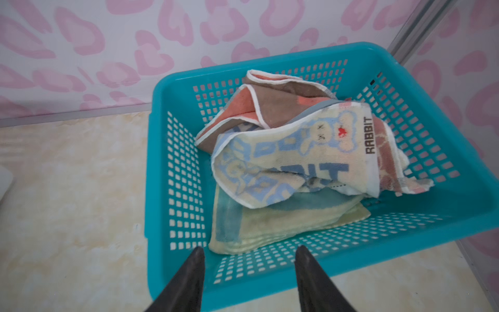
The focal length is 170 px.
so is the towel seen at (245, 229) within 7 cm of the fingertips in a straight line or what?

nope

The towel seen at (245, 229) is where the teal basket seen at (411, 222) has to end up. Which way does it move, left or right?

left

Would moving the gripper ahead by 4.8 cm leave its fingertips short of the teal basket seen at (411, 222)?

yep

